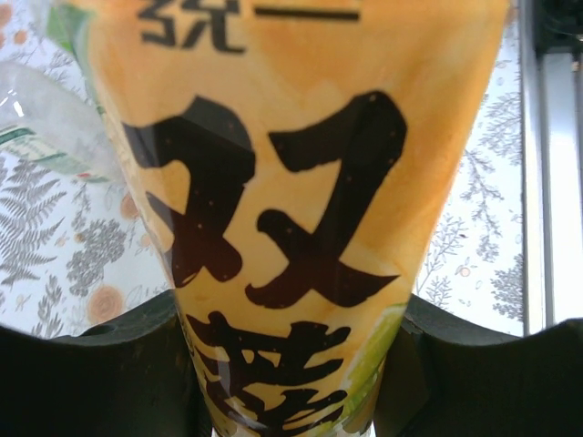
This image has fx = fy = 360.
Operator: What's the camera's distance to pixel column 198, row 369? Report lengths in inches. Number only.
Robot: 3.4
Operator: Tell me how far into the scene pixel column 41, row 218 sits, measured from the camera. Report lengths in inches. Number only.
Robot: 15.5
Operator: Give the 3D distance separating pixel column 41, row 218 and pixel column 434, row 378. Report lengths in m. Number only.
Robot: 0.448
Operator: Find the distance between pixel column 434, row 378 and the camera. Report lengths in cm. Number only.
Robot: 6.7
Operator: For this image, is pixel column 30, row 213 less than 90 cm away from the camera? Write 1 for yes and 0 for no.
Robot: 1
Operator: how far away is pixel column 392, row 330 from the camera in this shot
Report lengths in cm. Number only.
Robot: 7.9
